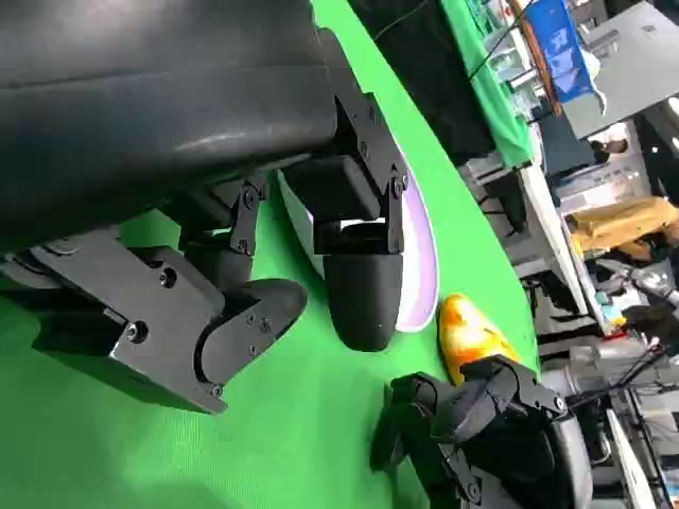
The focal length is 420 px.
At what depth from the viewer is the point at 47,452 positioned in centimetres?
11.2

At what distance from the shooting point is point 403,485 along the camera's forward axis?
248mm

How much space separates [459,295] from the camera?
394mm

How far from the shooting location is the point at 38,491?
10.8cm

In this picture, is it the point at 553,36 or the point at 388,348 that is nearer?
the point at 388,348

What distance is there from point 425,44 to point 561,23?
331 mm

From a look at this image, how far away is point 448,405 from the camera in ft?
0.664

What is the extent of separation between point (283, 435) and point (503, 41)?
94.5 cm

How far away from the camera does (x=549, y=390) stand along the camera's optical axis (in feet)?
0.764

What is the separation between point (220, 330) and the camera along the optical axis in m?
0.092

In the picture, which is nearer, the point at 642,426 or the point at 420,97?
the point at 420,97

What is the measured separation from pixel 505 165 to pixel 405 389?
0.895 m

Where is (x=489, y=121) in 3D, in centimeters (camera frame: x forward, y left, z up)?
(94.2, -32.7, 30.7)

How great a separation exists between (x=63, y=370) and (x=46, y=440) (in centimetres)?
1.9

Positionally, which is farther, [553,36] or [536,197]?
[536,197]

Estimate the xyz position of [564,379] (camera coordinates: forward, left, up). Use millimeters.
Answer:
(2243, -1188, -668)

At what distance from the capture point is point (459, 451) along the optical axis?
0.753ft

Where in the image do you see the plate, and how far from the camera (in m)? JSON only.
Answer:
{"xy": [424, 256], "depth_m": 0.367}
